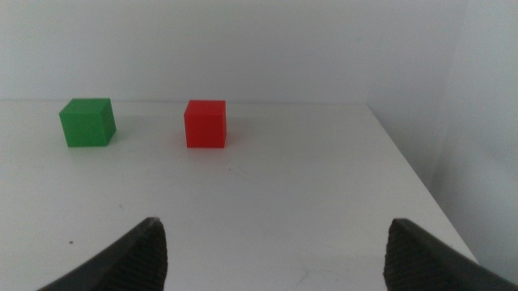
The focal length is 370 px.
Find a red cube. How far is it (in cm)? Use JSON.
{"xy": [204, 115], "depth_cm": 47.4}
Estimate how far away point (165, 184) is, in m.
0.412
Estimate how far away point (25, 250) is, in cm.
31.7
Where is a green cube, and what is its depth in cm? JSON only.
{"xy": [87, 118], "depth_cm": 48.3}
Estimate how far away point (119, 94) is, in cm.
64.5
